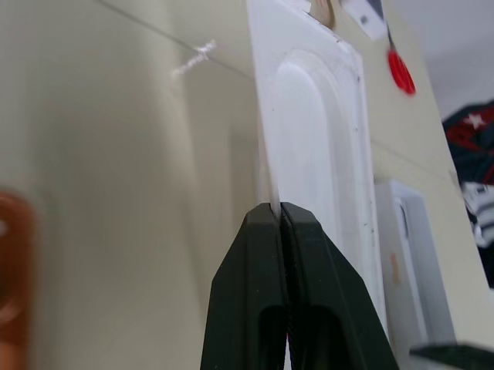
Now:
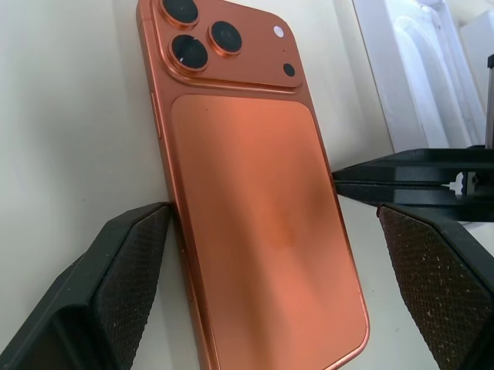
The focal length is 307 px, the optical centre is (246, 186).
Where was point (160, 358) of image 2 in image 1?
out of view
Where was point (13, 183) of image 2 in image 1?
out of view
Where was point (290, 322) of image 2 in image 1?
out of view
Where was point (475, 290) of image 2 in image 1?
on the gripper
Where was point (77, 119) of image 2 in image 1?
out of view
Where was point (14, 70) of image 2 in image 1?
out of view
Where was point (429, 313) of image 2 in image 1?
on the gripper
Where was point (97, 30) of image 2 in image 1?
out of view
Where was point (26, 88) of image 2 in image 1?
out of view
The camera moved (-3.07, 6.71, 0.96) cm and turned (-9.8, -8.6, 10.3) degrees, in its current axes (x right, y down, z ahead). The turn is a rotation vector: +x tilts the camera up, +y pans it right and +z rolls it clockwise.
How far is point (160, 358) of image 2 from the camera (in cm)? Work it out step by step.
In image 1: out of view, so can't triangulate
Depth: about 9.0 cm
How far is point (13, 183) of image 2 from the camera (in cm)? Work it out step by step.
In image 1: out of view, so can't triangulate
Depth: about 8.3 cm
